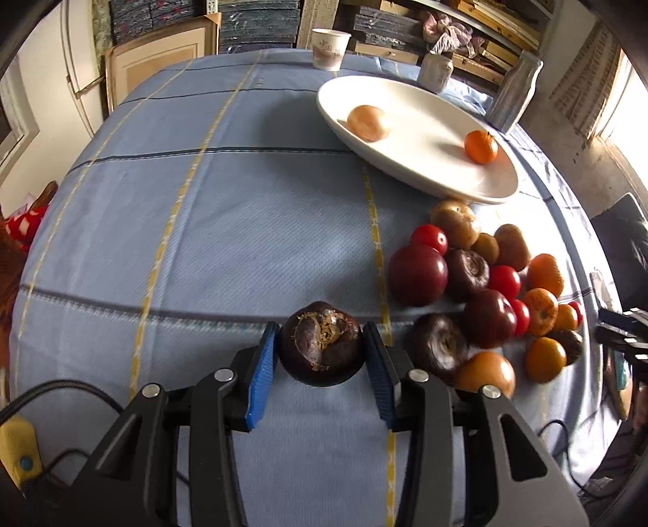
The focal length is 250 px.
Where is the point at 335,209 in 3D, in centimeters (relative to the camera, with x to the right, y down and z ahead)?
(1.2, -4.4, 18.8)

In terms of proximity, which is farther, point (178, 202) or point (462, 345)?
point (178, 202)

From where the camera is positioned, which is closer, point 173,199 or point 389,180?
point 173,199

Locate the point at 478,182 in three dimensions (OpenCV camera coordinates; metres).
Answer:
(0.178, -0.096, 0.229)

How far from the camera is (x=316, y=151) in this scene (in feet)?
0.724

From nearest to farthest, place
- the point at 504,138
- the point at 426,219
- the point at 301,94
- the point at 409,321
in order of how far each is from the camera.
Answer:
the point at 409,321 < the point at 426,219 < the point at 301,94 < the point at 504,138

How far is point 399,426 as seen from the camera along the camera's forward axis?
6.2 centimetres

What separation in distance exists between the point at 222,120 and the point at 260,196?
0.469ft

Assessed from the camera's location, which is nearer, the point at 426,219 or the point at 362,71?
the point at 426,219

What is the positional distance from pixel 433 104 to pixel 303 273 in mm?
337

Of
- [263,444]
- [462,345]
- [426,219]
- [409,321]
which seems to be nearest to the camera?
[263,444]

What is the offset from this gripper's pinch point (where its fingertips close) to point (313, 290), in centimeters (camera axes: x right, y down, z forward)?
(-0.4, -2.0, 2.5)

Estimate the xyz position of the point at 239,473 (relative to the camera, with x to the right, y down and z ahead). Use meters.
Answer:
(-0.045, 0.114, 0.097)

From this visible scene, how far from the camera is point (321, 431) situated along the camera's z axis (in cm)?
11.6

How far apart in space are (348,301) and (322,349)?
57 mm

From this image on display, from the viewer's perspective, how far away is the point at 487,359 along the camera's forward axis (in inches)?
4.57

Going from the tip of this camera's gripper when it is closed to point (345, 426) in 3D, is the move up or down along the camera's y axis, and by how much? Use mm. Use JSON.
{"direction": "down", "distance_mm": 54}

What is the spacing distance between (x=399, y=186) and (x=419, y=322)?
0.130 metres

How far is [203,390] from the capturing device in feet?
0.212

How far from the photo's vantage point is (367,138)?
0.220m

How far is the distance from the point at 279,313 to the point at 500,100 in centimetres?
57.3

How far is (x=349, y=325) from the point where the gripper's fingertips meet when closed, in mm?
26

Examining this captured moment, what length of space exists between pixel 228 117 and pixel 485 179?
1.018 feet

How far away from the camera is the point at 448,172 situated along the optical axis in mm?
226

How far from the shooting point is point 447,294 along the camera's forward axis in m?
0.164

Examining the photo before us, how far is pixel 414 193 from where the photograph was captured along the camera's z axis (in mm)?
210

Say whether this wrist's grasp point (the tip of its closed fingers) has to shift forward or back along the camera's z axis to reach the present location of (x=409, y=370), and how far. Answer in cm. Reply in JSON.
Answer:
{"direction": "back", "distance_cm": 5.2}
